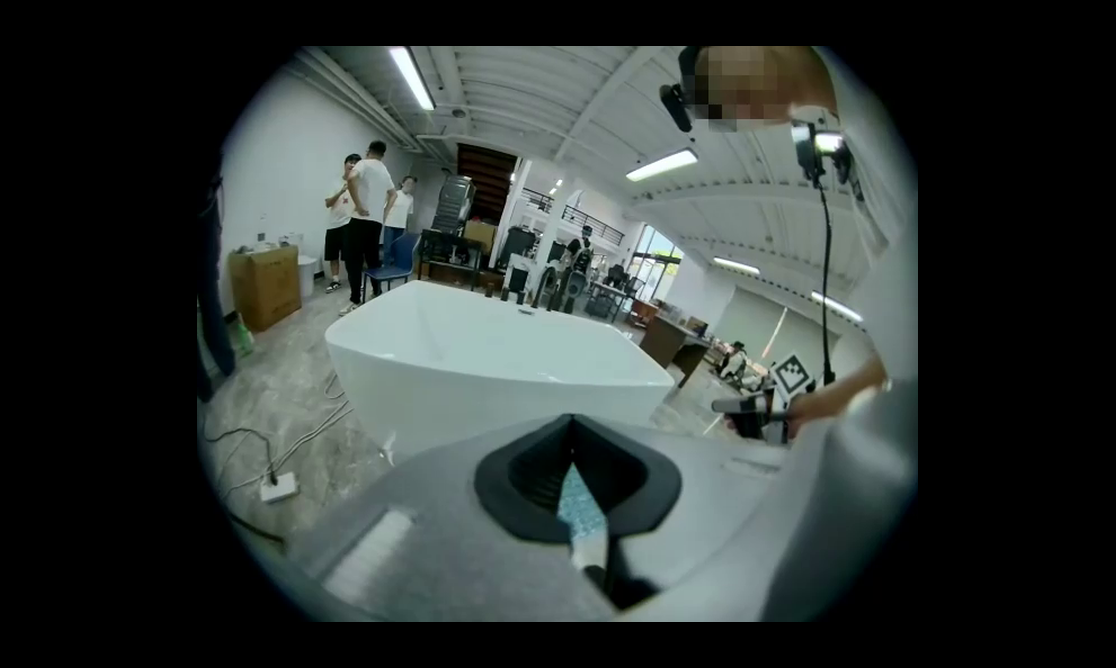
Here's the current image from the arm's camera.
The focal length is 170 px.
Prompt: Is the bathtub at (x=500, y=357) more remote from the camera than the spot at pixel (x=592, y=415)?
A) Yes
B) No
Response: A)

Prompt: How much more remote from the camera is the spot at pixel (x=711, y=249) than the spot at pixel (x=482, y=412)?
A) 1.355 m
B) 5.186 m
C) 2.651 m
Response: C)

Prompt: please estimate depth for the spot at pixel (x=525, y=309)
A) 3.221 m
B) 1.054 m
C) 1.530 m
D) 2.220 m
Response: B)

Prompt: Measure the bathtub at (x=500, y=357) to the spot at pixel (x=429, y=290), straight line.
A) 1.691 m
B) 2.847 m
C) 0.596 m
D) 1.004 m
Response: C)

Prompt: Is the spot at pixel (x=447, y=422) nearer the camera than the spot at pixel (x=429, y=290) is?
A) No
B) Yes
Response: B)

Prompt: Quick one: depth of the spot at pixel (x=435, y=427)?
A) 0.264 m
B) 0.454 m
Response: B)

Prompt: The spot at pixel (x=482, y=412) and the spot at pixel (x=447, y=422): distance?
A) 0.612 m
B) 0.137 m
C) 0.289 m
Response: B)

